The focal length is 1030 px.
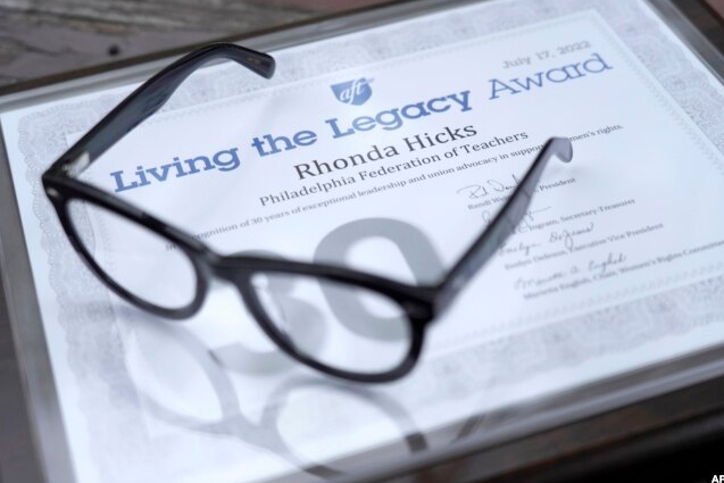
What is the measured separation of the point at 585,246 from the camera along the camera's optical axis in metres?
0.37

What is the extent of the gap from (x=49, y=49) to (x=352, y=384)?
1.01 ft

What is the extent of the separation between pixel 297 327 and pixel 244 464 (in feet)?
0.17

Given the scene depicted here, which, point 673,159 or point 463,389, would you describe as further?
point 673,159

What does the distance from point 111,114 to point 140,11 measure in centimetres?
20

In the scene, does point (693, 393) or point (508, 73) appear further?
point (508, 73)

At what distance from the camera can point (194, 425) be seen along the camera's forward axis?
0.33m

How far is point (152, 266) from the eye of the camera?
0.37 meters

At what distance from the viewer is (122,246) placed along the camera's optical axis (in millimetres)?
378

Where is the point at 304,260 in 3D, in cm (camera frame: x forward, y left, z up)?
(36, 2, -1)

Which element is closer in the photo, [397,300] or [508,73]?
[397,300]

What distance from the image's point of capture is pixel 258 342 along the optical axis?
35cm

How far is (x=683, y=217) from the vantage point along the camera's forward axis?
380 mm

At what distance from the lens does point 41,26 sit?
559mm

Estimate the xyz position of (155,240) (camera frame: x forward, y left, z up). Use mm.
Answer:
(378, 76, 0)

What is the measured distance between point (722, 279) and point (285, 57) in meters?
0.20

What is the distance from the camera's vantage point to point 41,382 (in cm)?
34

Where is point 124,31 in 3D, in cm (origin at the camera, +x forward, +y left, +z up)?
(57, 13, 12)

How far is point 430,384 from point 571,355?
0.16 feet

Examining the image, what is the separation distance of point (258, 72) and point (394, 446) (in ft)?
0.59

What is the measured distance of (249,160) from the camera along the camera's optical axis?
41 cm
